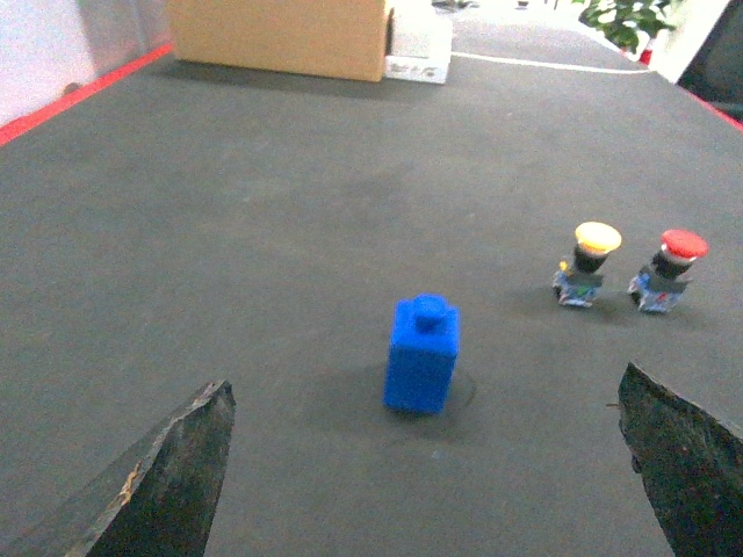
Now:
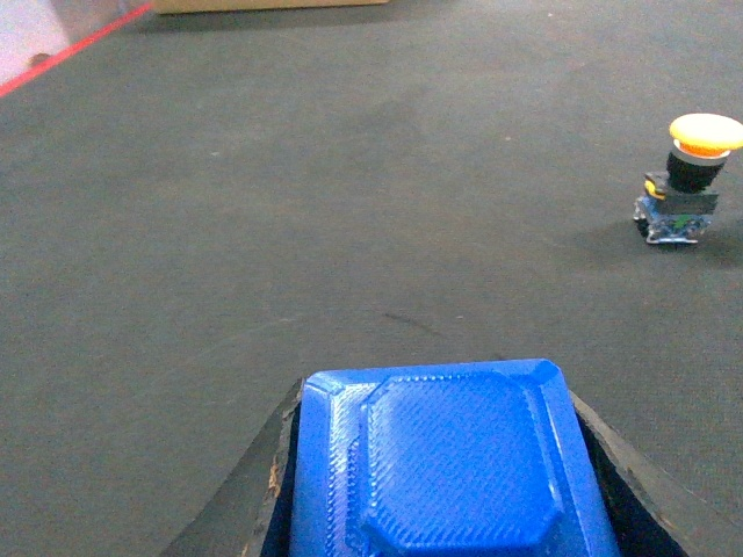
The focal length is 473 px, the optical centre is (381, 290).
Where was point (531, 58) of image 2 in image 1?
[492, 151]
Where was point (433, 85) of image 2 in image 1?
[416, 163]
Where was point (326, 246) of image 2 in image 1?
[338, 282]
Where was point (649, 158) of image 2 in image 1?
[568, 243]
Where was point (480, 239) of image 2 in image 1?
[448, 289]
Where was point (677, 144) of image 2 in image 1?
[579, 242]
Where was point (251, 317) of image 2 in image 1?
[287, 327]
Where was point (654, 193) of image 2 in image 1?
[566, 269]
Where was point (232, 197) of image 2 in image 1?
[263, 237]
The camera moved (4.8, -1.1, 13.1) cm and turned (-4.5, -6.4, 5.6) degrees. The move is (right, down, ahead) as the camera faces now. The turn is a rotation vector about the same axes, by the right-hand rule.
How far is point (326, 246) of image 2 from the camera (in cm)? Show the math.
In image 1: (338, 282)
Lens distortion: small
Corrected for the turn = (338, 282) rotated by (4.5, 6.4, -5.6) degrees = (388, 247)
Disparity in x = 388 - 326 = 62 px
Pixels from centre = 388 - 381 = 7 px
Depth = (focal length × move right - pixels from centre × move ahead) / disparity = (473 × 4.8 - 7 × 13.1) / 62 = (2270.4 - 91.7) / 62 = 2178.7 / 62 = 35.1 cm
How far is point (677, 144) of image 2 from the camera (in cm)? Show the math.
In image 1: (579, 242)
Lens distortion: small
Corrected for the turn = (579, 242) rotated by (4.5, 6.4, -5.6) degrees = (639, 177)
Disparity in x = 639 - 677 = -38 px
Pixels from centre = 639 - 381 = 258 px
Depth = (focal length × move right - pixels from centre × move ahead) / disparity = (473 × 4.8 - 258 × 13.1) / (-38) = (2270.4 - 3379.8) / (-38) = -1109.4 / (-38) = 29.2 cm
